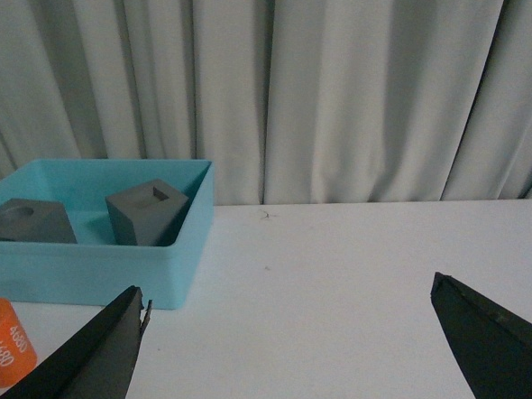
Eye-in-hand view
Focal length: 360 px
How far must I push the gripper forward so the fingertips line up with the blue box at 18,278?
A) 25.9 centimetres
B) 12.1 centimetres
A
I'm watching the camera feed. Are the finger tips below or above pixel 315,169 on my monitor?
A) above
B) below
B
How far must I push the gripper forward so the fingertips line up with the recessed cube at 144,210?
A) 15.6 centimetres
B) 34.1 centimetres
B
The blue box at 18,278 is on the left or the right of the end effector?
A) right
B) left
B
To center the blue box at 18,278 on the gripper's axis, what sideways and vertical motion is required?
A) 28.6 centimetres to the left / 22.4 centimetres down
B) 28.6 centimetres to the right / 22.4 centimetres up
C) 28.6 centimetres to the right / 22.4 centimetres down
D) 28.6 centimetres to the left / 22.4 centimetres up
A
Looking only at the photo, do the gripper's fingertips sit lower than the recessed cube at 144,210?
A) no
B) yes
B
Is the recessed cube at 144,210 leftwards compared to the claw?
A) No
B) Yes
B
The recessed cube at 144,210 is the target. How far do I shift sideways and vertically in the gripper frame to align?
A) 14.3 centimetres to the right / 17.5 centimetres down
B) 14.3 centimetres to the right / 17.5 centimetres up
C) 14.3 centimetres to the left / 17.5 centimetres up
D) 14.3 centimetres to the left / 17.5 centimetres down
D
